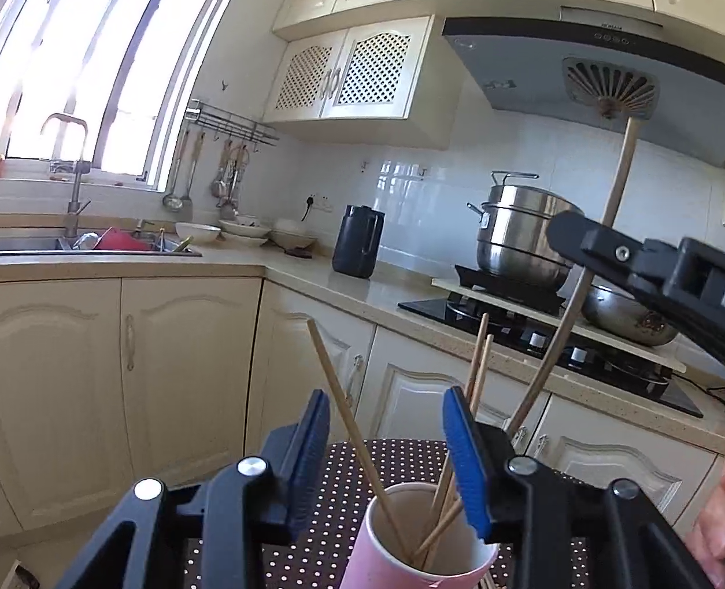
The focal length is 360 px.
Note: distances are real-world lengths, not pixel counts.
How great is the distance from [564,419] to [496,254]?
1.413 feet

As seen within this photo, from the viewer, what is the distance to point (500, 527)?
0.06m

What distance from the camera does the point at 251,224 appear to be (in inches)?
53.36

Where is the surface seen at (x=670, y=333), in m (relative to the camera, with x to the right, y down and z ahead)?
(0.688, 0.080, 0.572)

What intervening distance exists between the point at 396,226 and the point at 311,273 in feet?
1.74

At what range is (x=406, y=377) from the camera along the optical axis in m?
0.75

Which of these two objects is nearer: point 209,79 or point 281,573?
point 281,573

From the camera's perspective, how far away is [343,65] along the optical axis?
1165 millimetres

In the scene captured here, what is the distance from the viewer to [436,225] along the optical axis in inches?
52.51

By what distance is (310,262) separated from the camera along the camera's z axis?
51.40 inches

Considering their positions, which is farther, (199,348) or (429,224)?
(429,224)

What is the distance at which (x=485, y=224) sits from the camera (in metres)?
0.86

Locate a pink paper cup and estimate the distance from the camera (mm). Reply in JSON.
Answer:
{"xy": [410, 575], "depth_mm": 132}

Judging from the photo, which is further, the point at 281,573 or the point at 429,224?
the point at 429,224

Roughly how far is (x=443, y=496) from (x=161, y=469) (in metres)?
0.99

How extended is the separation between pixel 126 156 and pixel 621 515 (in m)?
1.54

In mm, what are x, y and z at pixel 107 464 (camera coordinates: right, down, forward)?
(-681, 434, 677)

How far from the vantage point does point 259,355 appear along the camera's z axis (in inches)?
40.93

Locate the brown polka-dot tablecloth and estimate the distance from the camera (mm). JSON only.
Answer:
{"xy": [277, 587], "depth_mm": 188}
